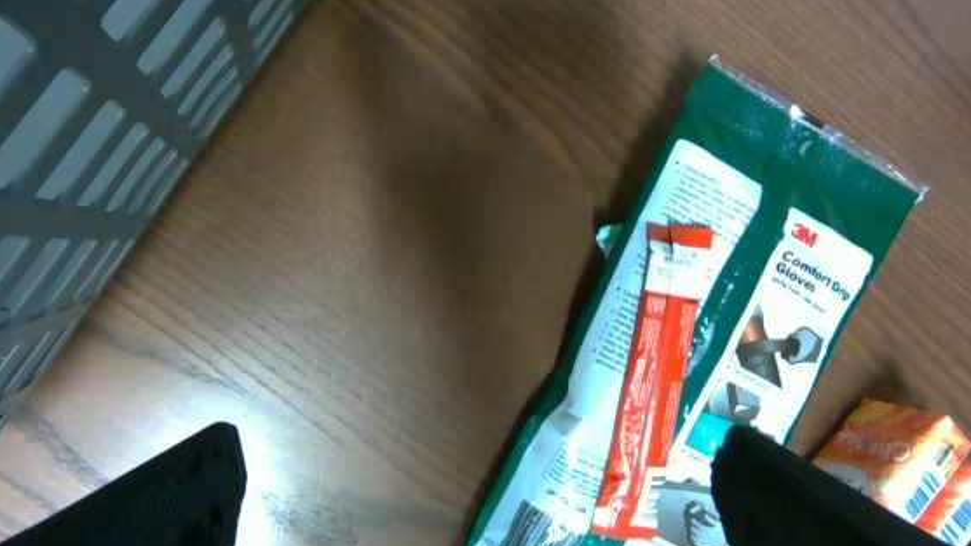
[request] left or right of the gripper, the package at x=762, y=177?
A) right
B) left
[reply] A) right
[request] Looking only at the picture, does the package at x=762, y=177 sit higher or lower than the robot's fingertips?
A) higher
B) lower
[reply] A) higher
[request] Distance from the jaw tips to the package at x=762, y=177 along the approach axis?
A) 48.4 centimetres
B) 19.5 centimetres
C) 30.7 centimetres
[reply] B) 19.5 centimetres
